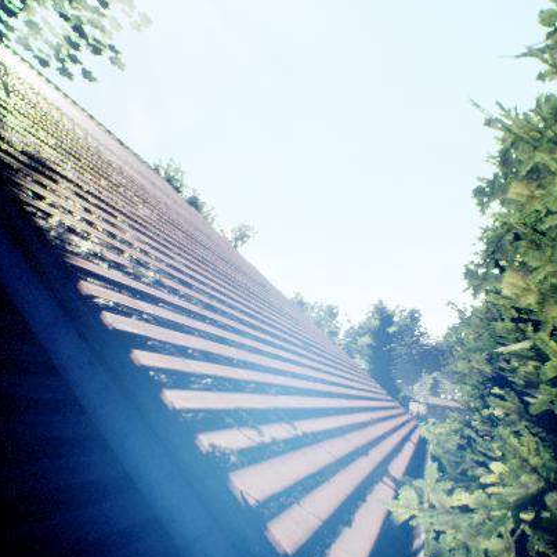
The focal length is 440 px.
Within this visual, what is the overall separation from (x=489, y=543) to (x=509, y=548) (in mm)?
139

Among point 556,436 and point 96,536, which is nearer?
point 96,536

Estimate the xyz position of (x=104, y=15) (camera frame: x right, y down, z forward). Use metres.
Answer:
(-1.28, -1.91, 3.62)

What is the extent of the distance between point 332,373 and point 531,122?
331 centimetres

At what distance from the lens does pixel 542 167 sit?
125 inches

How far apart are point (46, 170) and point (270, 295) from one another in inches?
189

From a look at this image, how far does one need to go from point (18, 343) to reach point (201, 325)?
0.97 metres

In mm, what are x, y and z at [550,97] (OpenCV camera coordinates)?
(1832, -1195, 3030)

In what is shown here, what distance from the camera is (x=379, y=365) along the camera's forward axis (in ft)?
171

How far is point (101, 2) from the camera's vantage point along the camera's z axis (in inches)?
142

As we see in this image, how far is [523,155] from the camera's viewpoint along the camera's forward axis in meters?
2.78

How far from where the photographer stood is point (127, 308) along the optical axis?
1858mm

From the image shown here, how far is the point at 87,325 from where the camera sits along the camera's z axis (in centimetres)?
166

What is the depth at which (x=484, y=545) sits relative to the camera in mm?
2393

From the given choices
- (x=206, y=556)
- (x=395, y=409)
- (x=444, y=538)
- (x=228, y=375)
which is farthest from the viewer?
(x=395, y=409)

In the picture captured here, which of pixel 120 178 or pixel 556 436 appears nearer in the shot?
pixel 556 436

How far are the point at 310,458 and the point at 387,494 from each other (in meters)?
0.93

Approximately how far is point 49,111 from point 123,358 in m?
3.96

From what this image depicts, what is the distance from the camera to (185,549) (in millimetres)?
1398

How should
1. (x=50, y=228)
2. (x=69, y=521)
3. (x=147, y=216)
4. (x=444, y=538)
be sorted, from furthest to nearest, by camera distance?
(x=147, y=216) → (x=444, y=538) → (x=50, y=228) → (x=69, y=521)

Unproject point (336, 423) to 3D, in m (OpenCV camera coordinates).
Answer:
(0.43, 1.09, 3.16)

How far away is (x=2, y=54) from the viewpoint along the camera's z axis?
5.34 m
